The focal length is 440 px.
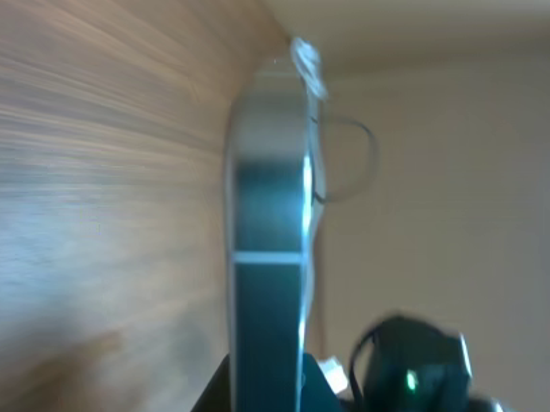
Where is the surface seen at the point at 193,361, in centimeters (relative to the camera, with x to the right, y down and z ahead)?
(-7.6, 14.7, 40.9)

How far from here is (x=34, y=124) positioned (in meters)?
0.247

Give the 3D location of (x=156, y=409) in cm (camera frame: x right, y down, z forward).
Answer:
(-9.6, 16.5, 34.7)

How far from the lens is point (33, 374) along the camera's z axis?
0.775ft

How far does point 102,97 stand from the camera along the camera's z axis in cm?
30.3

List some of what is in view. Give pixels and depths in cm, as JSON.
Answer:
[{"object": "phone", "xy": [273, 219], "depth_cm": 5.3}]

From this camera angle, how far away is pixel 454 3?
2.236ft

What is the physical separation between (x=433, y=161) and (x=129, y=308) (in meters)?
0.783

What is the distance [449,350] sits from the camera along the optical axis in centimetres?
30.7

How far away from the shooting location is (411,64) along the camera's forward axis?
914 millimetres

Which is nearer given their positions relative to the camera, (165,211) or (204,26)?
(165,211)

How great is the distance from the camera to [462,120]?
36.16 inches

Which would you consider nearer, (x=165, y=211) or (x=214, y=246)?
(x=165, y=211)

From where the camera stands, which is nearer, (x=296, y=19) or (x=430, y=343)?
(x=430, y=343)

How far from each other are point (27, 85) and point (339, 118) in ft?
2.661

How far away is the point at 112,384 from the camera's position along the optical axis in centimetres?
29.8

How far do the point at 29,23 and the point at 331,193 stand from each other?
81.6 cm

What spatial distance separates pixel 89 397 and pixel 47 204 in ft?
0.417
